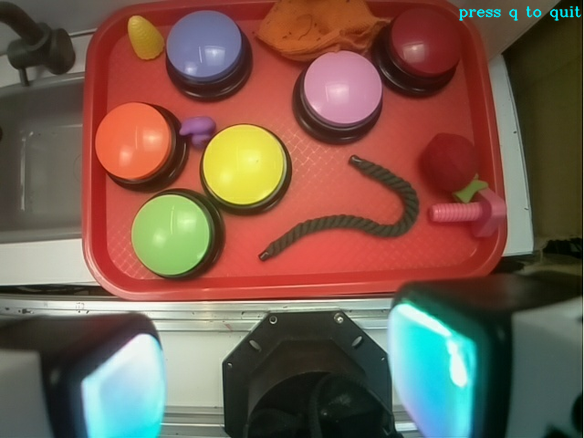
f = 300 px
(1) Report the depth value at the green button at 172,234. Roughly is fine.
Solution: Roughly 260 mm.
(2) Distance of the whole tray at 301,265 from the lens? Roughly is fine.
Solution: Roughly 302 mm.
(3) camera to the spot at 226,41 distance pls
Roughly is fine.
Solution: Roughly 287 mm.
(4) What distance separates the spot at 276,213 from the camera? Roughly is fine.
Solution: Roughly 305 mm.
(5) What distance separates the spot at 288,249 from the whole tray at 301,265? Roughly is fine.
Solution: Roughly 20 mm.
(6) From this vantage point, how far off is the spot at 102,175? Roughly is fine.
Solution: Roughly 308 mm.
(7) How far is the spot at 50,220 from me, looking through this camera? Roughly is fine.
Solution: Roughly 316 mm.
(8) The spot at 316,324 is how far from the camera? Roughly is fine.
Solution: Roughly 282 mm.
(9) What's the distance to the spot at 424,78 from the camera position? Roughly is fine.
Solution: Roughly 288 mm.
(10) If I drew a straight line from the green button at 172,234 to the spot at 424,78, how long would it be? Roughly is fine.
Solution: Roughly 284 mm.
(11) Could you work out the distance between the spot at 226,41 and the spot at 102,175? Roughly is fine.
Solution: Roughly 186 mm.
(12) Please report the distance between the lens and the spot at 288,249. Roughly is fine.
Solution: Roughly 302 mm.
